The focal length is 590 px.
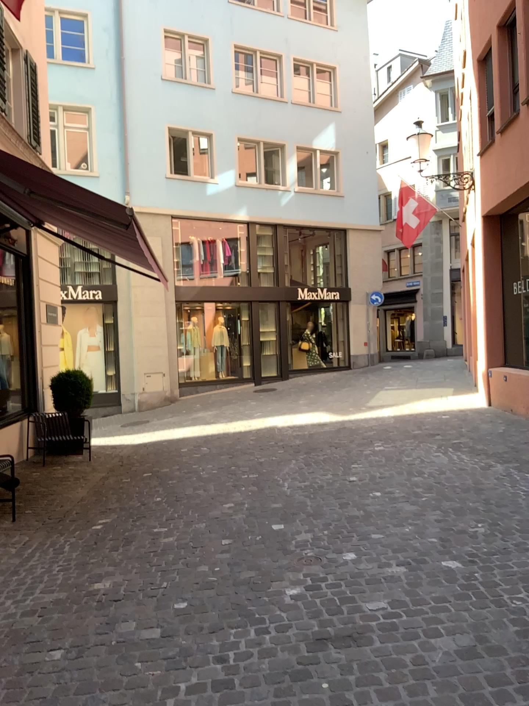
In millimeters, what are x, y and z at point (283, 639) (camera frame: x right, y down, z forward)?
(81, 1292, 2639)

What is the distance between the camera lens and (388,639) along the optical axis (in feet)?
8.41

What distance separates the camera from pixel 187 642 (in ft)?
8.87

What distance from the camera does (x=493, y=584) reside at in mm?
3043

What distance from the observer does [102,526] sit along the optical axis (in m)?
4.73

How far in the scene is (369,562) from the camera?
345cm

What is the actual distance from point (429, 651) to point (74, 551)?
8.82 feet

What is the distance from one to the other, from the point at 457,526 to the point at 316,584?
125 centimetres

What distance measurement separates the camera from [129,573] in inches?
144

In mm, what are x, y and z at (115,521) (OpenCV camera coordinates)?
(-1234, 1400, 4852)

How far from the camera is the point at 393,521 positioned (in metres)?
4.16

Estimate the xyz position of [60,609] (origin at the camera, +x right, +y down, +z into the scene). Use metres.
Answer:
(-1.12, 1.41, 3.22)

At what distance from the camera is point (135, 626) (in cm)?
292

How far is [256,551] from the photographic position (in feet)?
12.6
